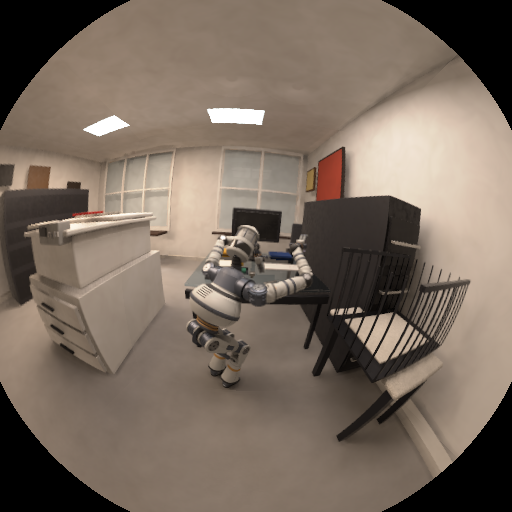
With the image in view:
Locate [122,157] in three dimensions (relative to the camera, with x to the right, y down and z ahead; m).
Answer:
(-3.798, -2.802, 3.270)

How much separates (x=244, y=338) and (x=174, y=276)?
6.960 ft

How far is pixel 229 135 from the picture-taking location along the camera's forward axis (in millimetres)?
3034

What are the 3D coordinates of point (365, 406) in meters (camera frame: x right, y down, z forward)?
(0.886, 1.217, 0.800)

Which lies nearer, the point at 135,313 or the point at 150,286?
the point at 135,313

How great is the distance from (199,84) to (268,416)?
3416 millimetres

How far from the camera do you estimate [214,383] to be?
1105mm

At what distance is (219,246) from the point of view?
1.248 m

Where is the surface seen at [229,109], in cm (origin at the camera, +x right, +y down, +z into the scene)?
(-41.5, -229.7, 198.6)

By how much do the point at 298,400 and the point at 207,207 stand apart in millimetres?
4172

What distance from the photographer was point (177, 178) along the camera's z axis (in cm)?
381.2

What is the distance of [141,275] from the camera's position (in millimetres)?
1552

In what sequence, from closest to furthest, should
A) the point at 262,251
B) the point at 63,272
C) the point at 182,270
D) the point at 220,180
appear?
the point at 63,272, the point at 182,270, the point at 220,180, the point at 262,251

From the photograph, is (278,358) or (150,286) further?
(150,286)

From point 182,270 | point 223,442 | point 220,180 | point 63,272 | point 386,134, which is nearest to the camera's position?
point 223,442

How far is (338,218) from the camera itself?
1548 millimetres

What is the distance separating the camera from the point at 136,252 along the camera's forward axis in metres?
1.547

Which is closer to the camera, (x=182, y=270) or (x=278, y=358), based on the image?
(x=278, y=358)

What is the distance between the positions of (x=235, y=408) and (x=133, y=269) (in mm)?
1524

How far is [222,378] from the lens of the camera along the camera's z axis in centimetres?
106.4

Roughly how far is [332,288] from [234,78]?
265.9cm

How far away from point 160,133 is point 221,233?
267.1cm

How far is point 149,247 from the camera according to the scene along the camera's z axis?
1833 mm
